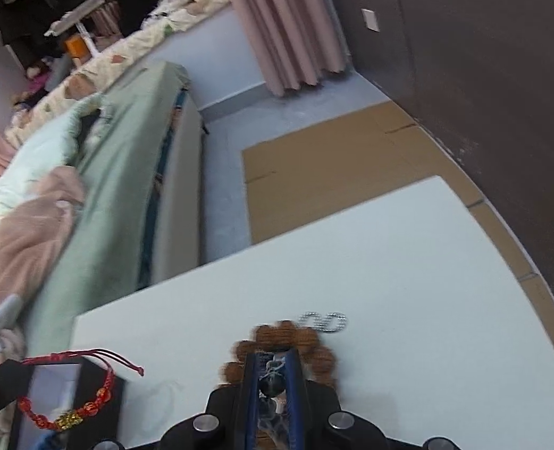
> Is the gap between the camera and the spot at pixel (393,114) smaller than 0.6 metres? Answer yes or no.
No.
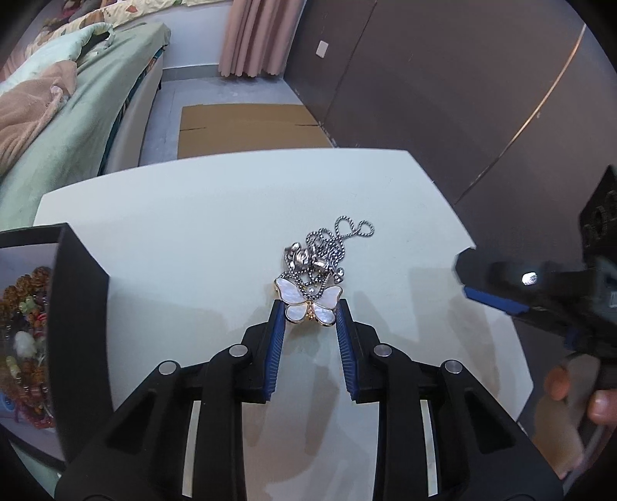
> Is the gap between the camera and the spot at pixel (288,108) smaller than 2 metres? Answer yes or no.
Yes.
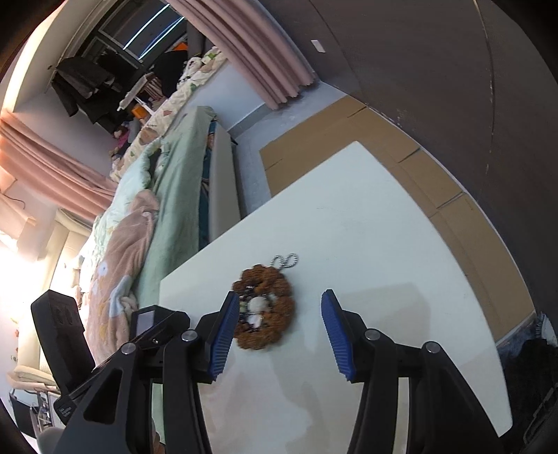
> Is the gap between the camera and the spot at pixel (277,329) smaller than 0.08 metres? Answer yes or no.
No.
